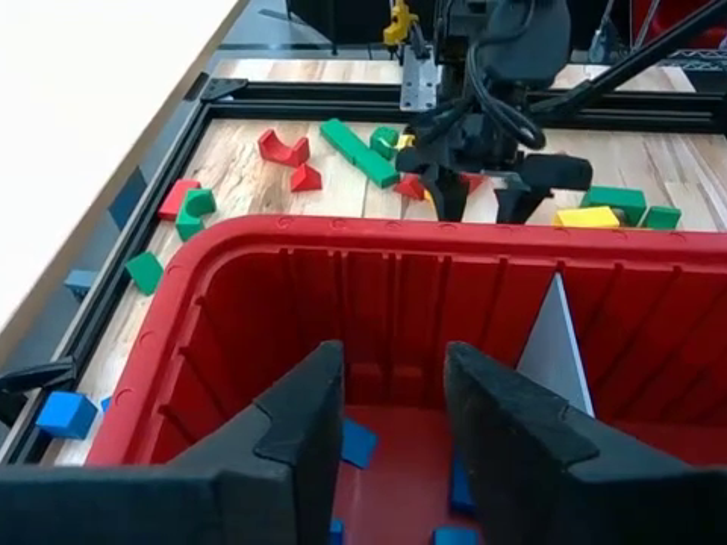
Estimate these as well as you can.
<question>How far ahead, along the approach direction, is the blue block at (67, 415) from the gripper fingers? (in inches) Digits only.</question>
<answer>9.6</answer>
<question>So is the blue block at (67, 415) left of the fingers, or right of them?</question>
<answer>left</answer>
